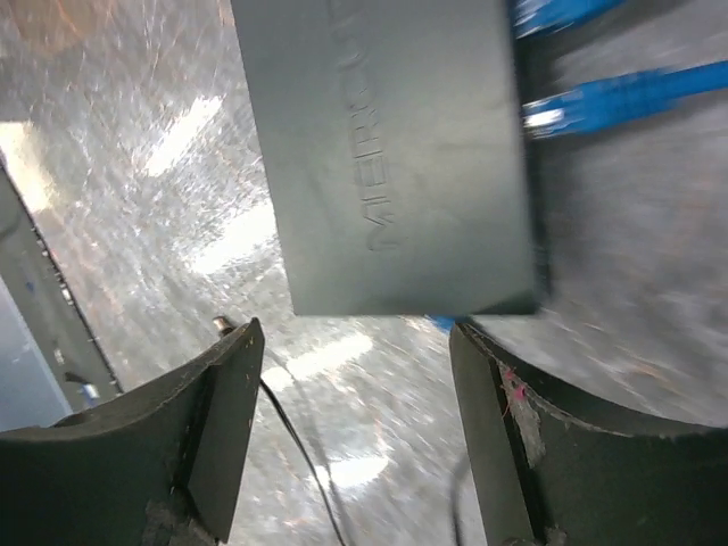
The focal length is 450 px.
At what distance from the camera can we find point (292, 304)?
19.2 centimetres

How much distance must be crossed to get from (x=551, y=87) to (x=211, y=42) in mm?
161

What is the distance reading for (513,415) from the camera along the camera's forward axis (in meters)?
0.090

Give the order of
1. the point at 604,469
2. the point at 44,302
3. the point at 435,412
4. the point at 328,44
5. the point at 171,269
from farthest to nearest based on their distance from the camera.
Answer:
the point at 44,302, the point at 171,269, the point at 435,412, the point at 328,44, the point at 604,469

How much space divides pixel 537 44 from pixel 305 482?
0.262 meters

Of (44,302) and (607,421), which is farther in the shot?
(44,302)

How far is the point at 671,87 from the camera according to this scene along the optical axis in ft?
0.363

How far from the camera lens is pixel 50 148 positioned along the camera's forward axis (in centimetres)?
33.1

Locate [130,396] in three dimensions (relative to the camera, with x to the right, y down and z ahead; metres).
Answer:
(-0.046, 0.024, 0.088)

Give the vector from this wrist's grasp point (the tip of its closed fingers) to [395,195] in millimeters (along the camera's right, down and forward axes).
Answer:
(13, -47, 0)

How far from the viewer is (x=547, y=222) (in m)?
0.155

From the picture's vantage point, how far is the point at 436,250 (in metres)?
0.147

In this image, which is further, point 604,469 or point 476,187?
point 476,187

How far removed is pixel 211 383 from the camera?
9.9cm

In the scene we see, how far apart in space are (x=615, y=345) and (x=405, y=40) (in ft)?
0.404

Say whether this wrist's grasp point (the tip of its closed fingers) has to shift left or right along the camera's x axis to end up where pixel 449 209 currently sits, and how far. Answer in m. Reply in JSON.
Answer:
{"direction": "right", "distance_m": 0.030}

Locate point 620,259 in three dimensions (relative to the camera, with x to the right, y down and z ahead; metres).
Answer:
(0.085, -0.005, 0.145)

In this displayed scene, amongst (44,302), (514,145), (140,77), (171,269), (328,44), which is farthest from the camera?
(44,302)

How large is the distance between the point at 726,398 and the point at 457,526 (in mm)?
135

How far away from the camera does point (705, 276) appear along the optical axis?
134 millimetres

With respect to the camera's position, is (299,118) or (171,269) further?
(171,269)

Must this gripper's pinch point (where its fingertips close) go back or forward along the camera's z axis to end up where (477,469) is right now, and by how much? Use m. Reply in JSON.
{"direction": "back", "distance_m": 0.029}

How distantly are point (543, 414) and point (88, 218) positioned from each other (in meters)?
0.352

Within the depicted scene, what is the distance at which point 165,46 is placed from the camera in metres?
0.232

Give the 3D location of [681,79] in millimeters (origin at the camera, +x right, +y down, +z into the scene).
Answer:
(80, -49, 110)

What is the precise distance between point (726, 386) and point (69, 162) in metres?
0.393

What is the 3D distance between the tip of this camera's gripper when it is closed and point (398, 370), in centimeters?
6.9
